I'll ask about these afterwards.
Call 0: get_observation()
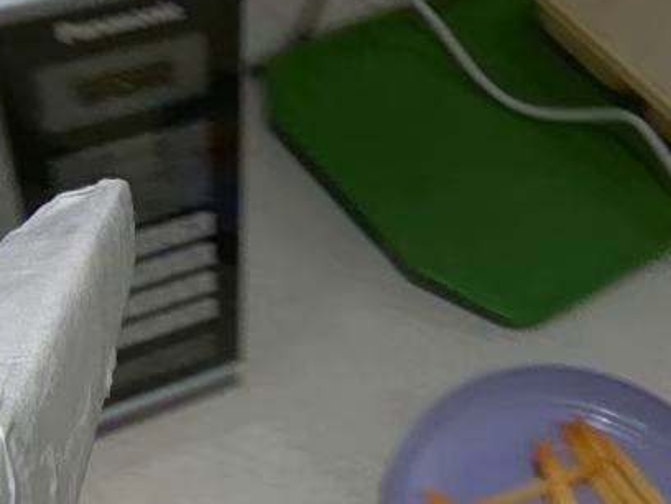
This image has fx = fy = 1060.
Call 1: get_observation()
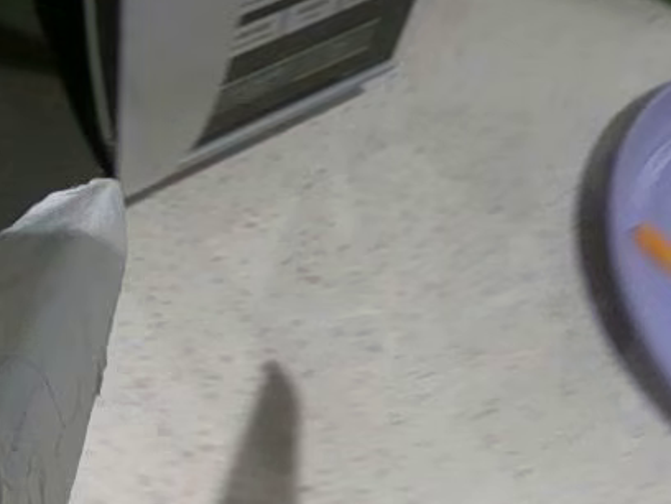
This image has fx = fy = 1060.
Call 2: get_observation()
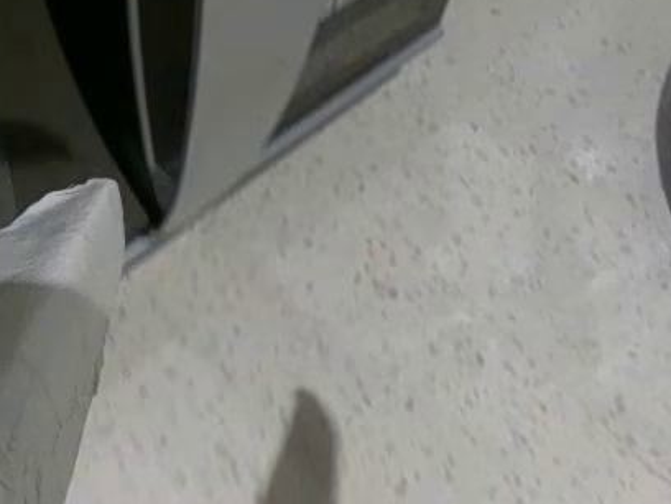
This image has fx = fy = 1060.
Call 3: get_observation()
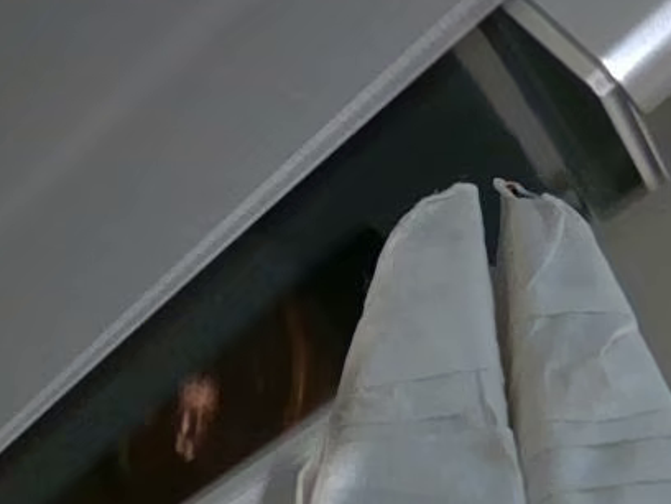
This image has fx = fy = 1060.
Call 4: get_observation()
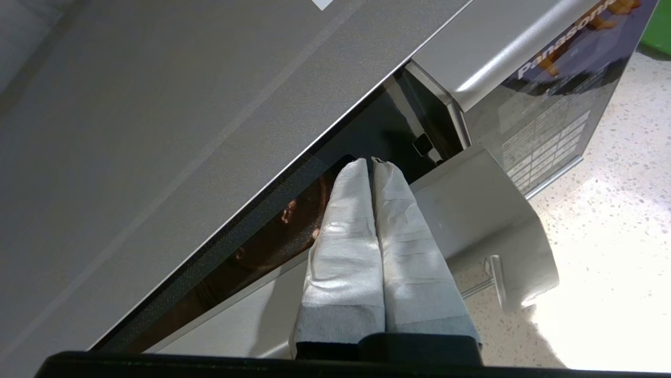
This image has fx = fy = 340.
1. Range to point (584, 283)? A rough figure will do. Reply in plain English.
From the lens, point (584, 283) is about 306 mm away.
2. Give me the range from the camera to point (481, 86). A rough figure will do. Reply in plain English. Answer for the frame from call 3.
Point (481, 86) appears at a camera distance of 165 mm.
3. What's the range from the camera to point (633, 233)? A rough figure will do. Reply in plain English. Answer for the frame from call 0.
Point (633, 233) is at a depth of 674 mm.
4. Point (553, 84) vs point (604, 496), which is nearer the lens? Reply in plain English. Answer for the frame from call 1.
Between point (604, 496) and point (553, 84), the nearer to the camera turns out to be point (604, 496).
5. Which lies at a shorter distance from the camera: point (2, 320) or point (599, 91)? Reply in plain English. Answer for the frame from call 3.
Of the two, point (2, 320) and point (599, 91), the one nearest the camera is point (599, 91).
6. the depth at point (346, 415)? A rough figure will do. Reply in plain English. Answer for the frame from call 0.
Point (346, 415) lies at roughly 582 mm from the camera.
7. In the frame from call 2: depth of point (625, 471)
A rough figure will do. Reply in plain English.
The distance between the lens and point (625, 471) is 308 mm.
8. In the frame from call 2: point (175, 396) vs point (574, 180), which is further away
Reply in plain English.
Of the two, point (175, 396) and point (574, 180), the farther is point (574, 180).
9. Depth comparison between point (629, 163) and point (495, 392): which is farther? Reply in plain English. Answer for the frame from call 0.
As for point (629, 163) and point (495, 392), the farther away is point (629, 163).
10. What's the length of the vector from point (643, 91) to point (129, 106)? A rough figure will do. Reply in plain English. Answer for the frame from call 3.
The segment joining point (643, 91) and point (129, 106) has a length of 99 mm.
